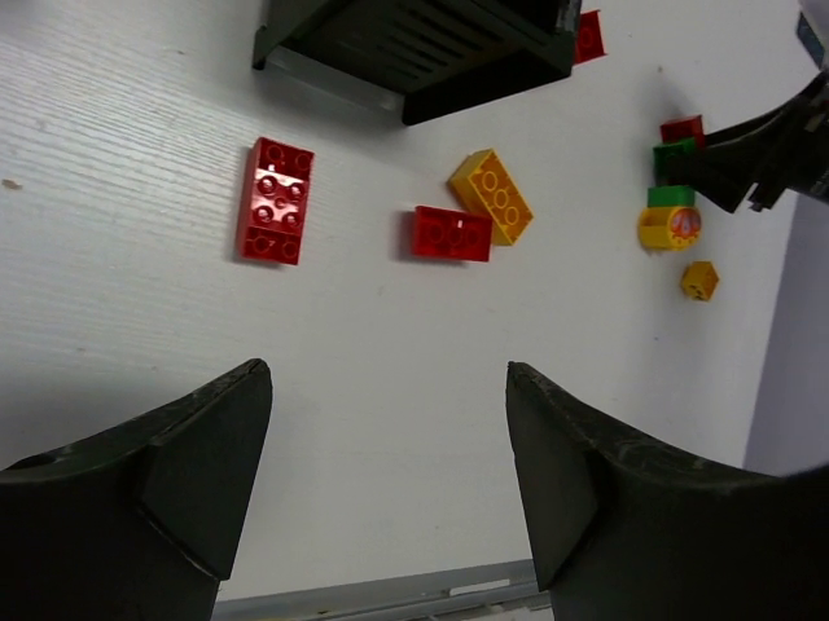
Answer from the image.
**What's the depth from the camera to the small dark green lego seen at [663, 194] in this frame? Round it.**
It's roughly 49 cm from the lens.

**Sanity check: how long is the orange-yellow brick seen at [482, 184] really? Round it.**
It comes to about 7 cm.

